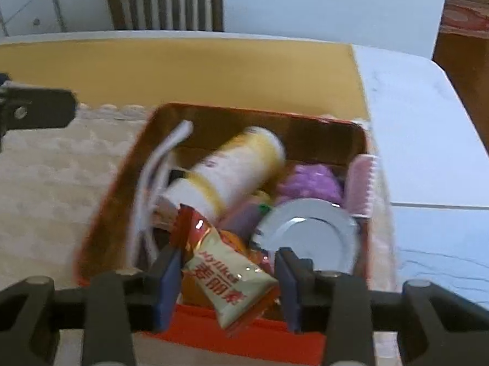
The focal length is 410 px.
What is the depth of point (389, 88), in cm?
46.5
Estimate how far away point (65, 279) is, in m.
0.303
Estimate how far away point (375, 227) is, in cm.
32.4
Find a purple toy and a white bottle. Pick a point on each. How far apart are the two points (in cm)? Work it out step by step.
Purple toy: at (310, 180), depth ~ 29.6 cm
White bottle: at (246, 161), depth ~ 31.5 cm
Gap in the image plane ~ 4.9 cm
Depth gap = 31.5 - 29.6 = 1.9 cm
Straight-line distance = sqrt(gap in the image plane**2 + depth gap**2) = sqrt(4.9**2 + 1.9**2) = 5.3 cm
